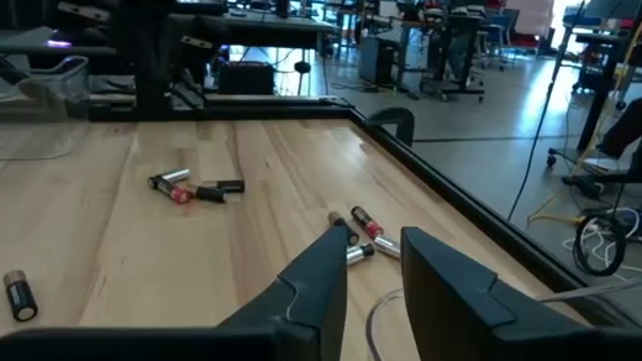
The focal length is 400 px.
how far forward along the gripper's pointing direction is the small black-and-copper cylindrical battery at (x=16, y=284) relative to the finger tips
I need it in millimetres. around 148mm
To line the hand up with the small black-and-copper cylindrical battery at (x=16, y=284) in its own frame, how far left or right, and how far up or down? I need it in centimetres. 24.2cm left, then 12.3cm down
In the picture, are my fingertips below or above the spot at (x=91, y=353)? above
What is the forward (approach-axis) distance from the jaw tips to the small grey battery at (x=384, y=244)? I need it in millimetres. around 247mm
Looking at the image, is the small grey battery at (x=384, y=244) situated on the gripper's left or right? right
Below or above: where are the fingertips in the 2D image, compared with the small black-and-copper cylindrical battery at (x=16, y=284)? above
